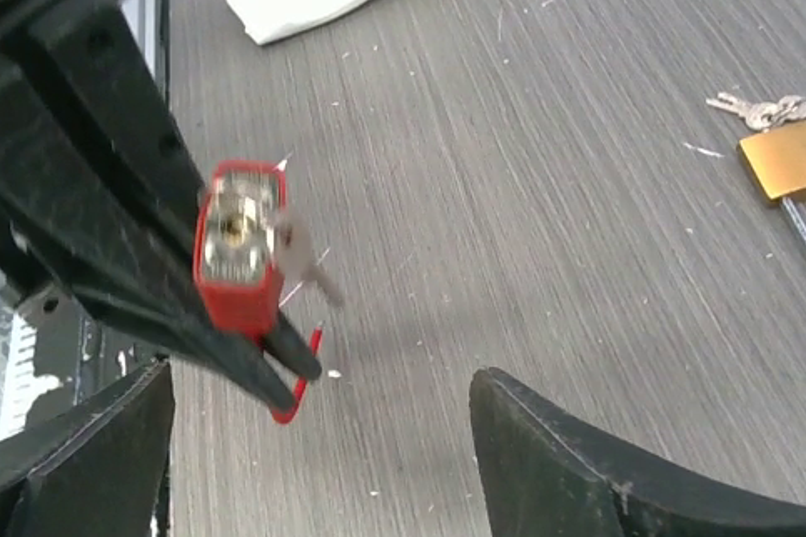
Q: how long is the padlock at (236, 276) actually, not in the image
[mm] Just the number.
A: 44
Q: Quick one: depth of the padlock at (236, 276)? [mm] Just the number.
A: 150
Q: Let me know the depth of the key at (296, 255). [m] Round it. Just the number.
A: 0.16
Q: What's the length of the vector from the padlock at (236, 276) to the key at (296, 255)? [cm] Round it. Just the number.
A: 2
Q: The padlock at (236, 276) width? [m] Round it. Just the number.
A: 0.02
